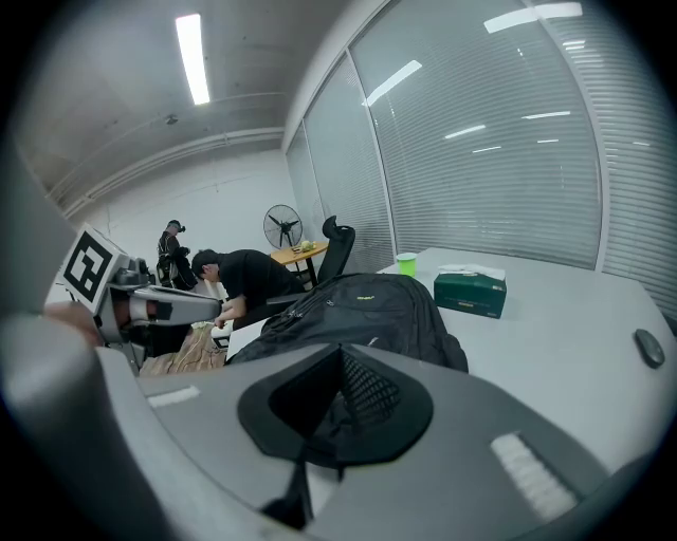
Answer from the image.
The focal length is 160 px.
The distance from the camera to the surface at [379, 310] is 34 cm.
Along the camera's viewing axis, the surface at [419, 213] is 84 cm out.
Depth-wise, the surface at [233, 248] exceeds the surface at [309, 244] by 88 cm.
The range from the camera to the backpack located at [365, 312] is 35 cm.
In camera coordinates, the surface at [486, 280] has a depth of 26 cm.
